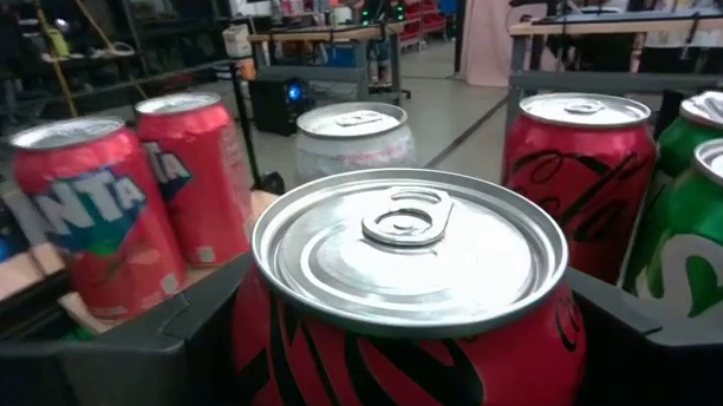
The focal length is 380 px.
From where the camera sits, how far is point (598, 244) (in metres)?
0.18

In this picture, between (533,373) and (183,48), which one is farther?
(183,48)

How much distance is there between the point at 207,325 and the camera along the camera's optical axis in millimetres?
64

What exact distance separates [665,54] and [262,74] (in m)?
2.85

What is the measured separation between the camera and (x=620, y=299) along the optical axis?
7.3cm

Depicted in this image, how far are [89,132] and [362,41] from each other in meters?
2.90

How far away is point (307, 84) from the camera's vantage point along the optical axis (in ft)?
11.46

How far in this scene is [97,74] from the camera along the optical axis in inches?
129.11

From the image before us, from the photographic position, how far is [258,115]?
10.957 feet

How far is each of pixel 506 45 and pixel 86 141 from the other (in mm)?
4182

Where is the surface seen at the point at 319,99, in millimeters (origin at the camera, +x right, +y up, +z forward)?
(-390, 959, 3536)

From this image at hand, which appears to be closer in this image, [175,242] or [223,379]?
[223,379]

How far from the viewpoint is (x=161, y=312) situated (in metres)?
0.07

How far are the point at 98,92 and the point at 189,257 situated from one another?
12.286 feet

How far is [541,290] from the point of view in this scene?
0.06 m

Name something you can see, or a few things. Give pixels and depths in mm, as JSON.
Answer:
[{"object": "red canned beverage", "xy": [411, 260], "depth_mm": 71}, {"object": "red cola can", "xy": [581, 176], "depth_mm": 164}, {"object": "pale can", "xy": [357, 137], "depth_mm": 173}]

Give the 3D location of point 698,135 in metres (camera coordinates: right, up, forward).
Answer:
(0.138, 0.028, 0.155)

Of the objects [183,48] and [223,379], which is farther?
[183,48]
